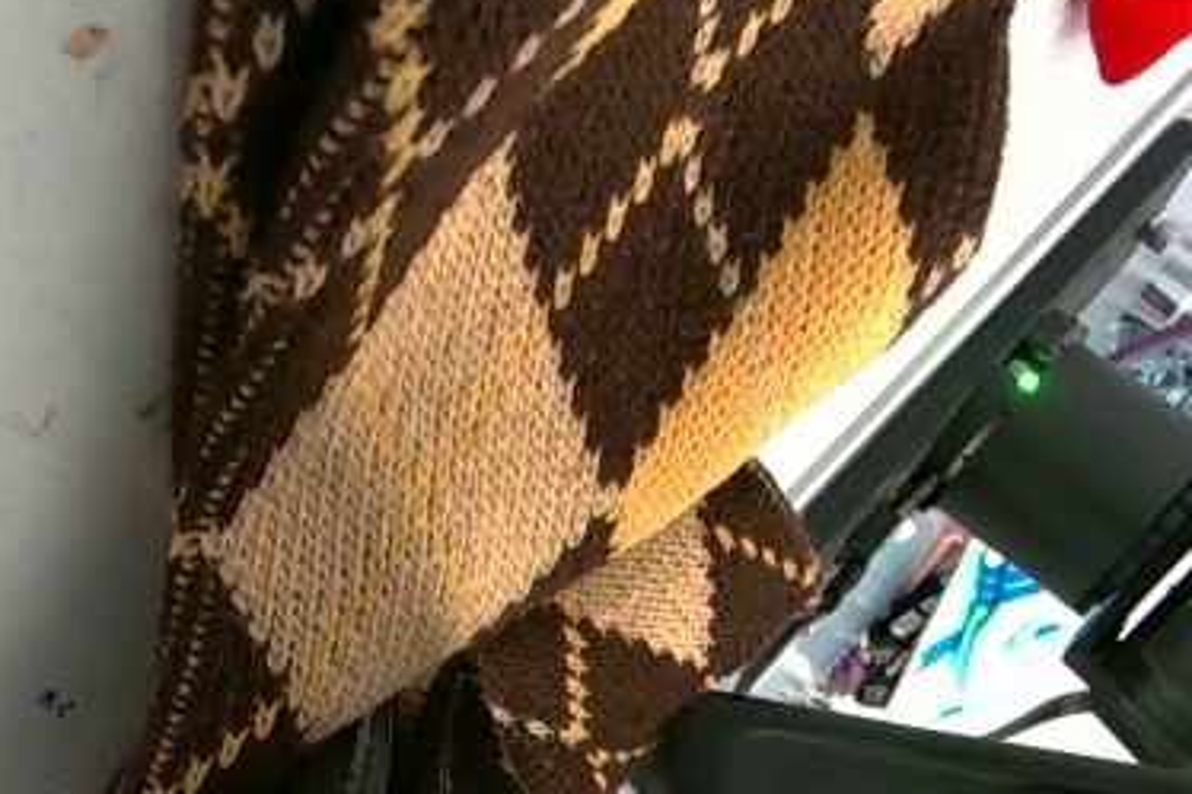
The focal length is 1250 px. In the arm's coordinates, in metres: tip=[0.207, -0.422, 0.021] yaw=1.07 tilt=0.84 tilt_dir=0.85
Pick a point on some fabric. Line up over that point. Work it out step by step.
Fabric: pixel (594, 132)
Spot straight below the gripper: (353, 631)
Error right in the image: about 0.023 m
Error up in the image: about 0.071 m
Image right, in the arm's axes = (cos(yaw), sin(yaw)) = (cos(1.07), sin(1.07)) = (0.480, 0.877)
Image up, in the arm's axes = (-sin(yaw), cos(yaw)) = (-0.877, 0.480)
Move = error right * image right + error up * image up = 0.023 * (0.480, 0.877) + 0.071 * (-0.877, 0.480) = (-0.051, 0.054) m
Target = tip + move = (0.207, -0.422) + (-0.051, 0.054) = (0.156, -0.368) m
Length of the move = sqrt((-0.051)^2 + 0.054^2) = 0.074 m
Already lined up (within 0.02 m)? 0.074 >= 0.02, so no
